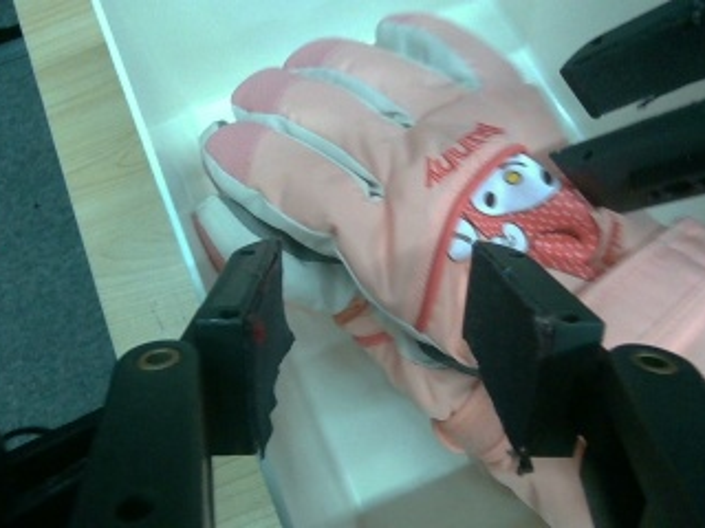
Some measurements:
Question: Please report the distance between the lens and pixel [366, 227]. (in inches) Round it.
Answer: The depth is 5 in.

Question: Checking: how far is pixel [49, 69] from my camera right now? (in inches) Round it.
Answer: About 11 in.

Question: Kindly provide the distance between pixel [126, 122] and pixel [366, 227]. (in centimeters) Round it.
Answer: That's roughly 21 cm.

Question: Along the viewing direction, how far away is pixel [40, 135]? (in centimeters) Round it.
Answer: Depth: 105 cm.

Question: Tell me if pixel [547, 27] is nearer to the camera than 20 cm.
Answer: no

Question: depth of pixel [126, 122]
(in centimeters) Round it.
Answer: Approximately 28 cm.

